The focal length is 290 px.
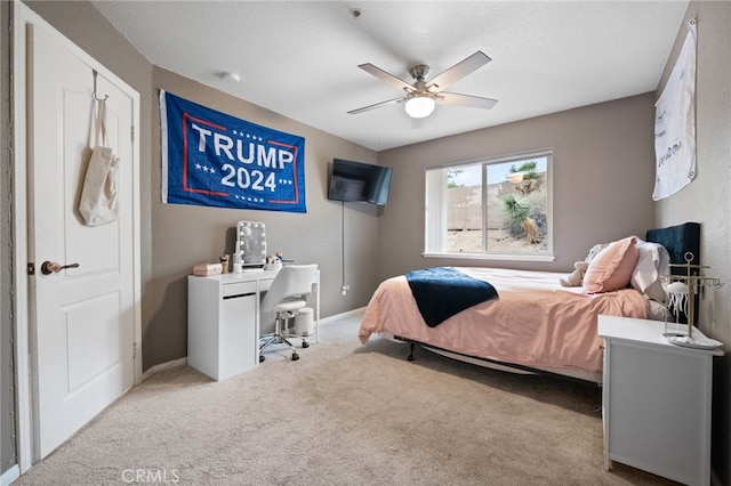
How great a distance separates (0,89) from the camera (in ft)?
4.28

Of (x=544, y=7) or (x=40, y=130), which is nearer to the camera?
(x=40, y=130)

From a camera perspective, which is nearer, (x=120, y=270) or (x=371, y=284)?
(x=120, y=270)

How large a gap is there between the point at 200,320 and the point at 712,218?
3361 millimetres

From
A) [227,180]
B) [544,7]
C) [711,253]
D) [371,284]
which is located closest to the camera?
[711,253]

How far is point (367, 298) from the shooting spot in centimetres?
470

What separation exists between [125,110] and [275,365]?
7.57 feet

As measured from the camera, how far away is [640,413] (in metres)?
1.34

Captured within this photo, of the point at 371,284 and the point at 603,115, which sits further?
the point at 371,284

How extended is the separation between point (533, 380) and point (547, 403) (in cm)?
34

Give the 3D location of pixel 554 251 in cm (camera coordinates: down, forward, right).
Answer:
(10, 341, 220)

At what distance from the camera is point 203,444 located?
1589 millimetres

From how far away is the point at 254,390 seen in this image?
216 centimetres

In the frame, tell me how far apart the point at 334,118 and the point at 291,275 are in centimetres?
207

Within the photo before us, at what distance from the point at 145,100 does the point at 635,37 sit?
12.1 feet

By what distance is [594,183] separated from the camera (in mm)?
3170

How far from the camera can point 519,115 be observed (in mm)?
3455

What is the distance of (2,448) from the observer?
1.30 meters

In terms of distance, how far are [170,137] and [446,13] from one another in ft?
7.74

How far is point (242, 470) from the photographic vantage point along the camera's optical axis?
4.62 feet

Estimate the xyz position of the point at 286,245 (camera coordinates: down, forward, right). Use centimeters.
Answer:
(3, 349, -95)

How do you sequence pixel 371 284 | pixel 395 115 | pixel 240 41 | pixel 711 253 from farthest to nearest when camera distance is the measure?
pixel 371 284
pixel 395 115
pixel 240 41
pixel 711 253

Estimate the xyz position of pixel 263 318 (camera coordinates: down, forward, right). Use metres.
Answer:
(0.83, 3.20, -1.12)
